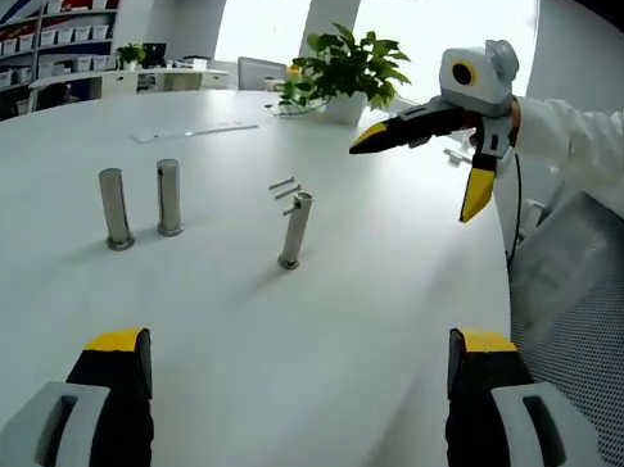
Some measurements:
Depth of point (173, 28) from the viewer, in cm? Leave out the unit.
369.2
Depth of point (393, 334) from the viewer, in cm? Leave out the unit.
18.9
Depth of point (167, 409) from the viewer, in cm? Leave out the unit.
10.4
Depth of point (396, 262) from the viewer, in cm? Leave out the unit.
26.8
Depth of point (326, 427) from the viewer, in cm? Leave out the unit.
12.1
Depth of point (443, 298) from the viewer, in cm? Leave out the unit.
23.6
